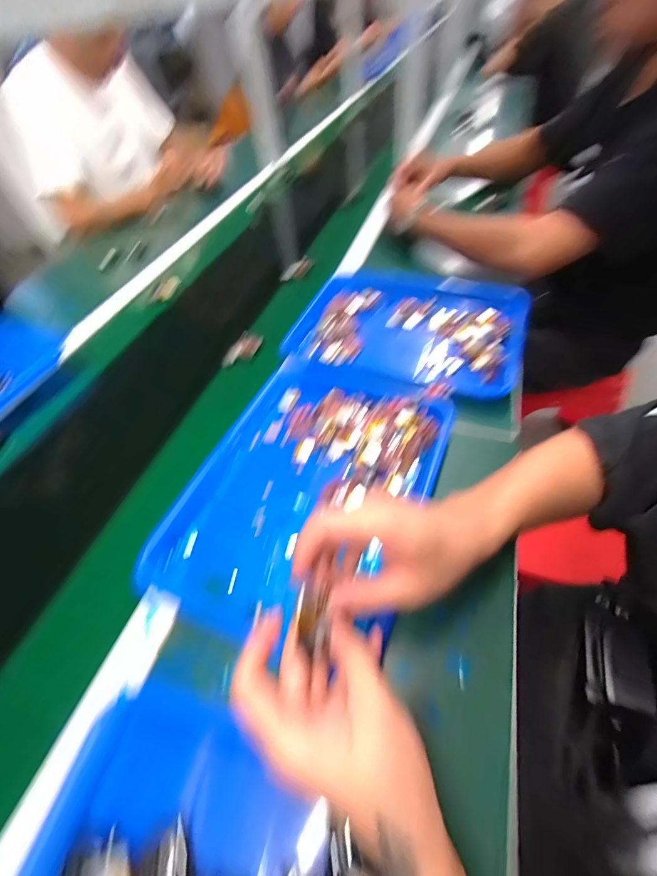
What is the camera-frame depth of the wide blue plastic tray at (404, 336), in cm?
57.2
